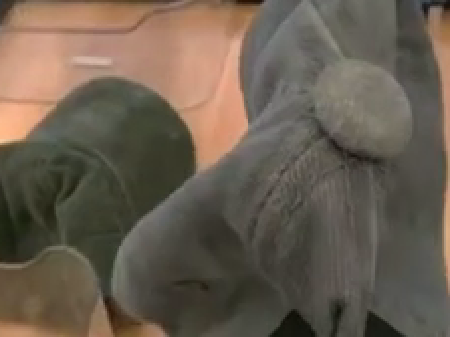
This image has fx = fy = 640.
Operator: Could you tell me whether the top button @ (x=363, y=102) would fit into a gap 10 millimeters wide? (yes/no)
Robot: No.
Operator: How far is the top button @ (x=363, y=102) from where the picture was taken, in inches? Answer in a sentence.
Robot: The top button @ (x=363, y=102) has a depth from the camera of 4 inches.
